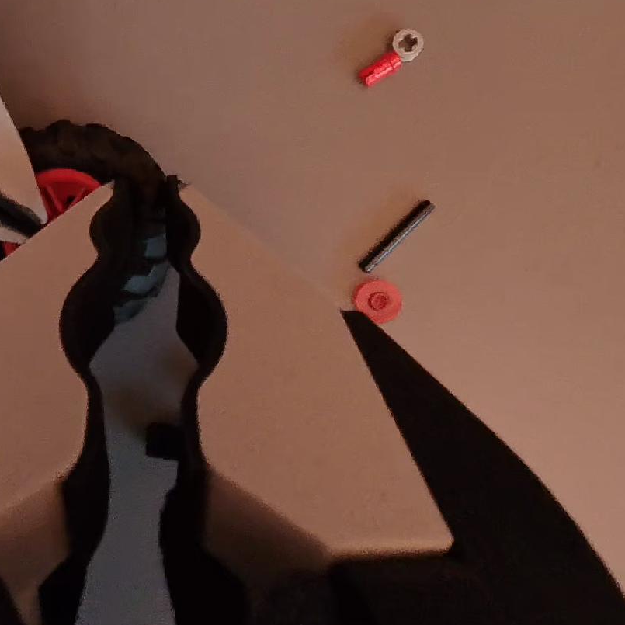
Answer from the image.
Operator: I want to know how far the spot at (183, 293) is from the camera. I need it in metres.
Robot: 0.104 metres.
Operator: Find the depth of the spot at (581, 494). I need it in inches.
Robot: 7.1 inches.
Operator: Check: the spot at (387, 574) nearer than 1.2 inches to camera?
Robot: No.
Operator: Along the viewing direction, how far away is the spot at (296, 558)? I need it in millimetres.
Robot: 70 millimetres.
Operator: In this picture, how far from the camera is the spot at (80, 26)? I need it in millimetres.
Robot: 163 millimetres.
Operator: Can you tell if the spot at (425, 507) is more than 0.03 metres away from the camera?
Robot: Yes.
